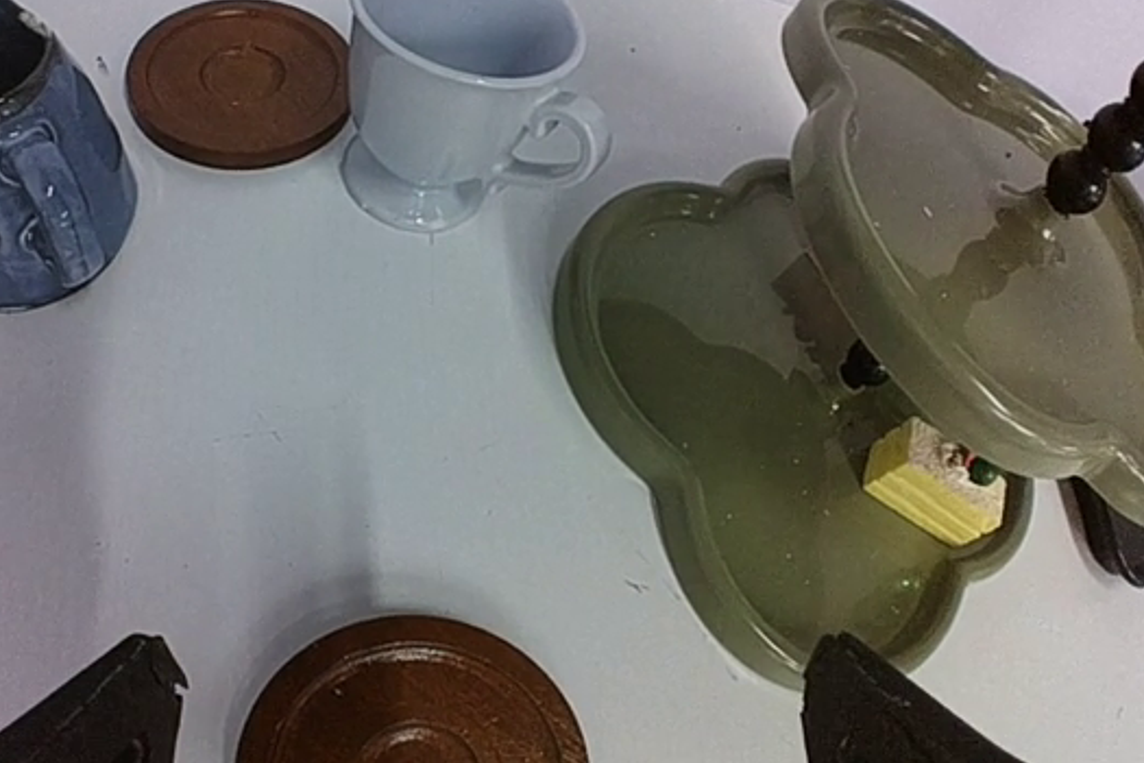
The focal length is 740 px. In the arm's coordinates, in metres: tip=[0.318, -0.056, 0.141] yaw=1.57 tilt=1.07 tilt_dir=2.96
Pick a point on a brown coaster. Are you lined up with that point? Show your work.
Brown coaster: at (408, 727)
Where the gripper would land if lowered vertically: (361, 716)
Offset right in the picture ~ 0.015 m
Offset up in the picture ~ -0.002 m
Picture right, in the arm's axes = (cos(yaw), sin(yaw)) = (cos(1.57), sin(1.57)) = (0.001, 1.000)
Picture up, in the arm's axes = (-sin(yaw), cos(yaw)) = (-1.000, 0.001)
Move = offset right * picture right + offset up * picture up = 0.015 * (0.001, 1.000) + (-0.002) * (-1.000, 0.001) = (0.002, 0.015) m
Goal = tip + move = (0.318, -0.056) + (0.002, 0.015) = (0.320, -0.041) m
Length of the move = sqrt(0.002**2 + 0.015**2) = 0.015 m
Lined up (within 0.02 m)? 0.015 < 0.02, so yes
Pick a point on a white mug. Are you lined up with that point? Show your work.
White mug: at (465, 44)
Where the gripper would land if lowered vertically: (361, 716)
Offset right in the picture ~ 0.011 m
Offset up in the picture ~ 0.245 m
Picture right, in the arm's axes = (cos(yaw), sin(yaw)) = (cos(1.57), sin(1.57)) = (0.001, 1.000)
Picture up, in the arm's axes = (-sin(yaw), cos(yaw)) = (-1.000, 0.001)
Move = offset right * picture right + offset up * picture up = 0.011 * (0.001, 1.000) + 0.245 * (-1.000, 0.001) = (-0.245, 0.011) m
Goal = tip + move = (0.318, -0.056) + (-0.245, 0.011) = (0.073, -0.045) m
Length of the move = sqrt((-0.245)**2 + 0.011**2) = 0.245 m
Lined up (within 0.02 m)? 0.245 >= 0.02, so no
